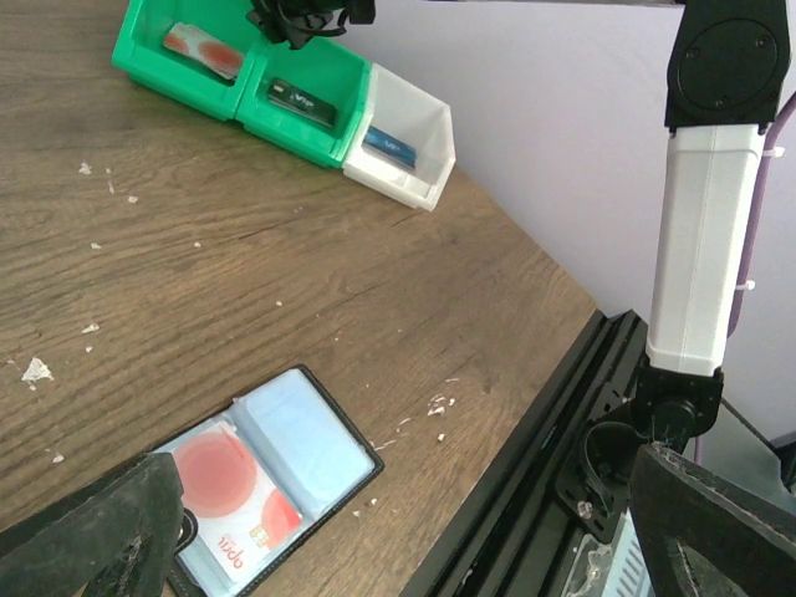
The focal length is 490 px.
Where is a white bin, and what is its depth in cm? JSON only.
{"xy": [399, 108], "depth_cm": 66.6}
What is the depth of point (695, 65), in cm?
30.7
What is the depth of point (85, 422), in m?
0.292
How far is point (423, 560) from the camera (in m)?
0.345
